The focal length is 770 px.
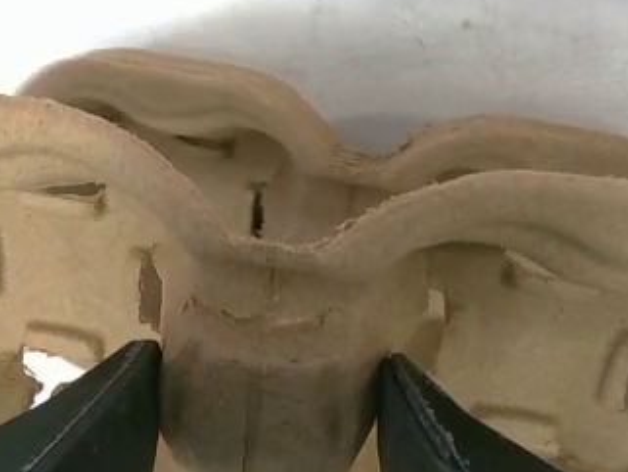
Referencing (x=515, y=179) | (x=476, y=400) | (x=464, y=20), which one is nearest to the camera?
(x=515, y=179)

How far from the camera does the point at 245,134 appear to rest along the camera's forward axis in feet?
0.749

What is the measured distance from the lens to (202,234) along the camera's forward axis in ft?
0.386

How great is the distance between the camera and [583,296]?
143 millimetres

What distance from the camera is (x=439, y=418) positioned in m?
0.105

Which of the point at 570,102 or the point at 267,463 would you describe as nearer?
the point at 267,463

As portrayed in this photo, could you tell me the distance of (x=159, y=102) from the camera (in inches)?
8.48

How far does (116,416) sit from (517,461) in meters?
0.058

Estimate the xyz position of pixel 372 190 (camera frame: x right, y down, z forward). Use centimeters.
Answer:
(1.6, -1.3, 22.0)

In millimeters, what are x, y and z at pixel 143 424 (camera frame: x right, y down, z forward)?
(-29, 32, 131)

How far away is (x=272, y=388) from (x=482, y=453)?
44mm

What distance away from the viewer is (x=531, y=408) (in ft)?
0.510

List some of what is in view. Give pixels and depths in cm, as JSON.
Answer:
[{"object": "brown pulp cup carrier", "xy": [261, 271], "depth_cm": 12.0}]

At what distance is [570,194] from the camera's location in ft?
0.355

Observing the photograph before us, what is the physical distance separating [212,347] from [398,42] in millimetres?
158

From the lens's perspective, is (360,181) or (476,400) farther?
(360,181)

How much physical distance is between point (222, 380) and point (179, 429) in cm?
1.7

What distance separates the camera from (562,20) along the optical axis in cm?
24.4
